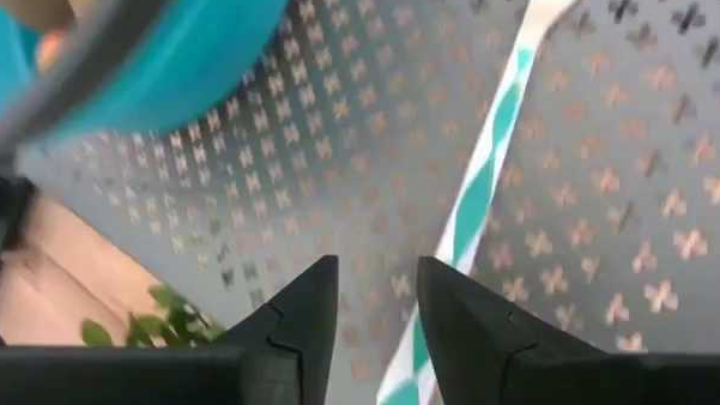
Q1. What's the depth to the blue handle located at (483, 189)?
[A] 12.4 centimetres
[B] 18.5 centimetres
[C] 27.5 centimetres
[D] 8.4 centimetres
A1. [A] 12.4 centimetres

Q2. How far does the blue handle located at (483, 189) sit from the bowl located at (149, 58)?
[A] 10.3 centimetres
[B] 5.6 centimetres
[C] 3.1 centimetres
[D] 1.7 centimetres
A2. [A] 10.3 centimetres

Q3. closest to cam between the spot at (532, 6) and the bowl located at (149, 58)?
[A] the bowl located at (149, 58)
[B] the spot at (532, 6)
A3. [A] the bowl located at (149, 58)

